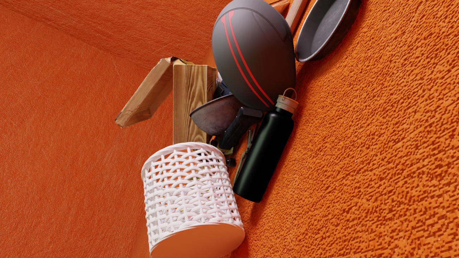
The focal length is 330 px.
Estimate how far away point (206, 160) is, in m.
1.004
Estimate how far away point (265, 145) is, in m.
0.620
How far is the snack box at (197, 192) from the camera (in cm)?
103.7
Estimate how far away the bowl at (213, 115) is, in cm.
78.9
